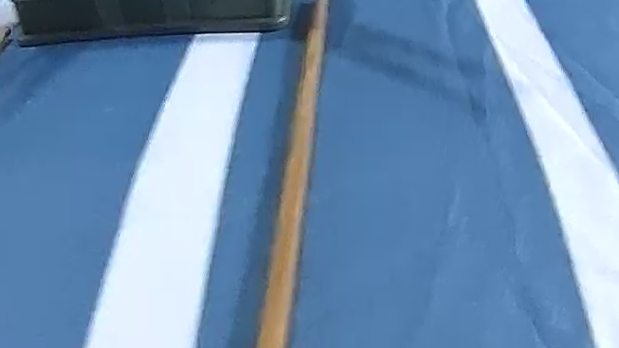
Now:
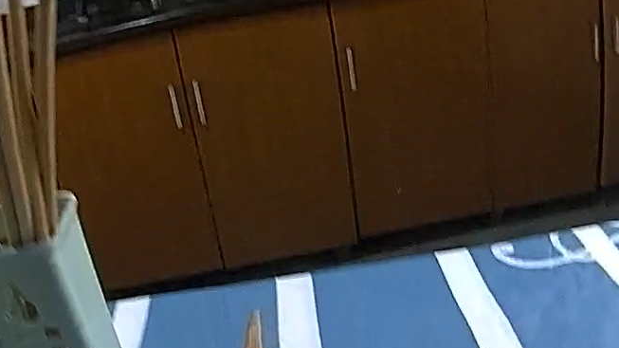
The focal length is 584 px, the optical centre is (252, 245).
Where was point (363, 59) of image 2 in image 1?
out of view
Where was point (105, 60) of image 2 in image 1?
out of view
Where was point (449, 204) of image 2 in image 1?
hidden
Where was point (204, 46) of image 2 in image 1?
out of view
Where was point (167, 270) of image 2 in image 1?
hidden
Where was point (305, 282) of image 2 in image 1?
out of view
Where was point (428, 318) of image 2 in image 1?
out of view
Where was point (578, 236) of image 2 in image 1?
out of view
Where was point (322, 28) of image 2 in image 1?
out of view
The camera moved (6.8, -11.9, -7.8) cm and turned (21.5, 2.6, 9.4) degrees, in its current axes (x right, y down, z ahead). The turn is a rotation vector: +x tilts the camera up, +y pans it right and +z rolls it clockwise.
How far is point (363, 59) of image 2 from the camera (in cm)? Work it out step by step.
Match in image 1: out of view, so can't triangulate
Estimated depth ~ 139.1 cm
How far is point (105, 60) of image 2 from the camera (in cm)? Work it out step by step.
Match in image 1: out of view, so can't triangulate
Estimated depth ~ 133.8 cm
